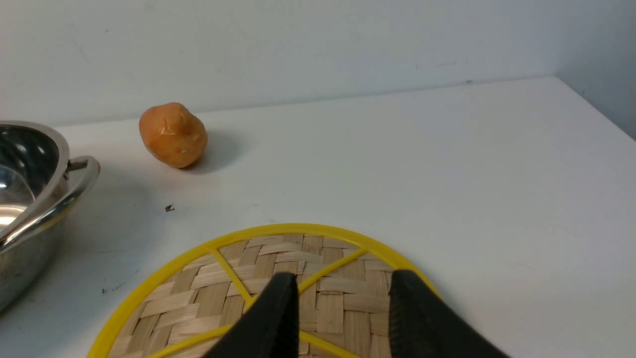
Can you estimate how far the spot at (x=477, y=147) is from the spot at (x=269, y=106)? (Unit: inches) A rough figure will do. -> 10 inches.
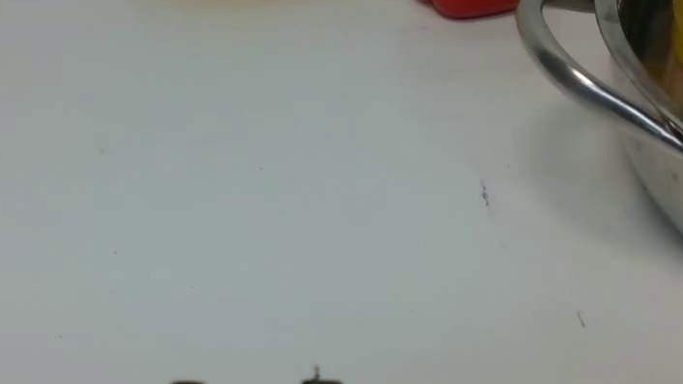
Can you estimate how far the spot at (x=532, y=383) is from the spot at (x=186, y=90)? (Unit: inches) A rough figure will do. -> 8 inches.
